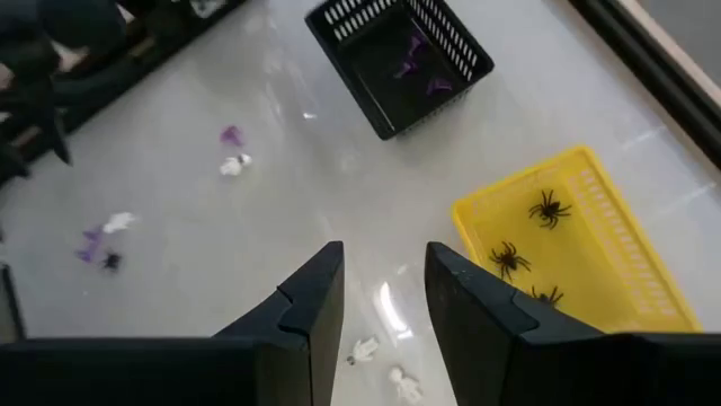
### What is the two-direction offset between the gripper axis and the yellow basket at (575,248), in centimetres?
Right by 17.3 cm, down by 9.0 cm.

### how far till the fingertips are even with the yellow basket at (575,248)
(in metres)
0.181 m.

